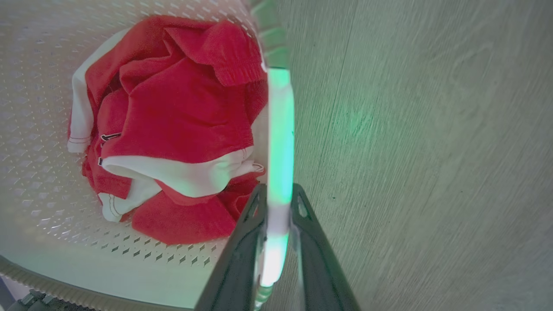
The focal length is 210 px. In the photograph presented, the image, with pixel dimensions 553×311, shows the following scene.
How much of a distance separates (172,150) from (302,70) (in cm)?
14.9

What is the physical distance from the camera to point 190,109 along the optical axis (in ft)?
0.50

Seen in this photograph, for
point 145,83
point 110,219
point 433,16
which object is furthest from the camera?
point 110,219

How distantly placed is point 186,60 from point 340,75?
142mm

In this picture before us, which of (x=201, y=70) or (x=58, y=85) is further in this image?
(x=58, y=85)

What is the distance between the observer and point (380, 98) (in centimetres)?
20.5

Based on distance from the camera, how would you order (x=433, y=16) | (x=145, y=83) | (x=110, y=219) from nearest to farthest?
(x=145, y=83)
(x=433, y=16)
(x=110, y=219)

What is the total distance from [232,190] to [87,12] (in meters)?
0.19

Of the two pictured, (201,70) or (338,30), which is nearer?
(201,70)

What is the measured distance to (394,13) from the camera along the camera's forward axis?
18.1 centimetres

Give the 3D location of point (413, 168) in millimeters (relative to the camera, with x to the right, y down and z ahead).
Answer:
(142, 15, 214)

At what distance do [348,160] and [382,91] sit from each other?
0.08 metres

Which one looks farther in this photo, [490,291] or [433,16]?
[490,291]

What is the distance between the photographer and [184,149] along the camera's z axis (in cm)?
15.3

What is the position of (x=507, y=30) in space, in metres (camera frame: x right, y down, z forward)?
(0.188, -0.099, 0.159)

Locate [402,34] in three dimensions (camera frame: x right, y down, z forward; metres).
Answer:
(0.113, -0.104, 0.183)

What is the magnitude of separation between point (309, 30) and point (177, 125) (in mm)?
154

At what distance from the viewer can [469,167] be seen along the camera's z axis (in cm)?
19.7

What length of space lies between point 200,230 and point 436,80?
251 mm

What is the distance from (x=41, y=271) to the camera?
0.17 metres

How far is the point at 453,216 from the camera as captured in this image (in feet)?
0.71

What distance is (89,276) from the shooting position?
6.92 inches

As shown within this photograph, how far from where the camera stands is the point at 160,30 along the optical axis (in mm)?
150
